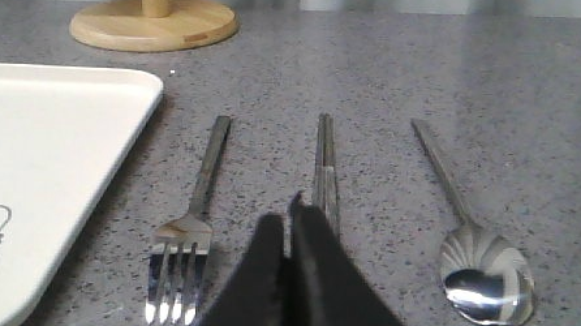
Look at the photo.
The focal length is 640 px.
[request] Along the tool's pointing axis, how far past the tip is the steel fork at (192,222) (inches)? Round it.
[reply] 5 in
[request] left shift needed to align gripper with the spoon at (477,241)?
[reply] no
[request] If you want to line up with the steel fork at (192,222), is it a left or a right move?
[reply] left
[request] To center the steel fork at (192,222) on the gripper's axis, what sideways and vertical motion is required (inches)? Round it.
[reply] left 2 in / down 3 in
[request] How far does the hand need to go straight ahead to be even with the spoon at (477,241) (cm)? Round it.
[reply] 15 cm
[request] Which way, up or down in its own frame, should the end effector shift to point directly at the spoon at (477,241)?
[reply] down
